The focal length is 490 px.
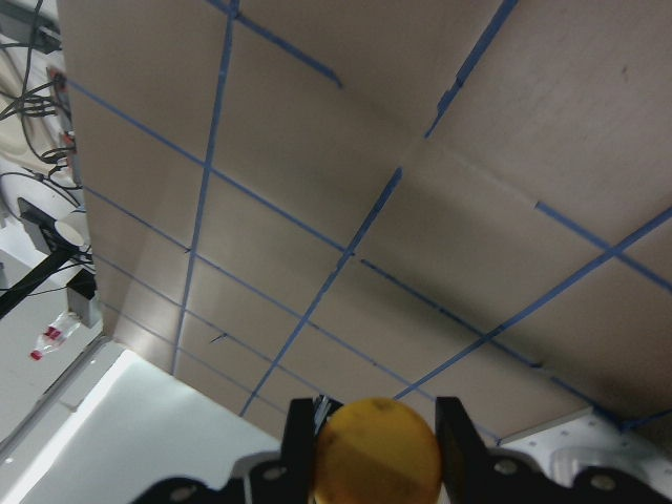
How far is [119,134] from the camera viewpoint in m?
0.742

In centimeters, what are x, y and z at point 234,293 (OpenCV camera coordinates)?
(-20.1, 8.0, 94.7)

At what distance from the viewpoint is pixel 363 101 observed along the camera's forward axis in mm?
523

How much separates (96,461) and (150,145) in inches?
81.58

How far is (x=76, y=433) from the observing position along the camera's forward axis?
2.268m

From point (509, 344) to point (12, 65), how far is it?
3.328ft

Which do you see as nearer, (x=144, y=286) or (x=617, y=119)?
(x=617, y=119)

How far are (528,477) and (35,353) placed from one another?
1.578 m

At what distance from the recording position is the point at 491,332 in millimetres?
709

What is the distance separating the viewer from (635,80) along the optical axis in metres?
0.401

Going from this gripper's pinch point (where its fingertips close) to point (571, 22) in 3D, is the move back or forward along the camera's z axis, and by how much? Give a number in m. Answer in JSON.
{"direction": "forward", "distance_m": 0.231}

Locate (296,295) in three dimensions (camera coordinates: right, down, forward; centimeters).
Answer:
(-7.3, 7.6, 85.5)

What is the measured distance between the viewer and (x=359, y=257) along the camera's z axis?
712 millimetres

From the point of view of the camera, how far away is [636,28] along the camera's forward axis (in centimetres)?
37.6

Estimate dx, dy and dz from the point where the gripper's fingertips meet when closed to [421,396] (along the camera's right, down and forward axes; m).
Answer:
(0.147, 0.217, 0.768)

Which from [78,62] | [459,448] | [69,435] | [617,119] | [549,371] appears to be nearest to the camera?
[459,448]

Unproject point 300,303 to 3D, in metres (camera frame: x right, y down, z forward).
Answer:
(-0.066, 0.092, 0.868)

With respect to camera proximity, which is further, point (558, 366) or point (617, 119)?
point (558, 366)

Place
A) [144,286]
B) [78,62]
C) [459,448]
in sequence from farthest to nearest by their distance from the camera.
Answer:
[144,286], [78,62], [459,448]

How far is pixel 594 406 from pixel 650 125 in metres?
0.474

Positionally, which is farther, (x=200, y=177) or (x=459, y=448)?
(x=200, y=177)

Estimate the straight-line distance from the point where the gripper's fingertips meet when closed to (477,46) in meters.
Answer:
0.383

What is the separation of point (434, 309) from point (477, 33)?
40.7 centimetres

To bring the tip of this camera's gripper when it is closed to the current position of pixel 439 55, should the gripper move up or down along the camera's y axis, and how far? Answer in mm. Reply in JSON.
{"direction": "up", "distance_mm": 241}

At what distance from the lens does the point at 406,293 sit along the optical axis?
2.384 ft

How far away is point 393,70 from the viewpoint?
0.485 m

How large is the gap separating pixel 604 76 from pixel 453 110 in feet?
0.443
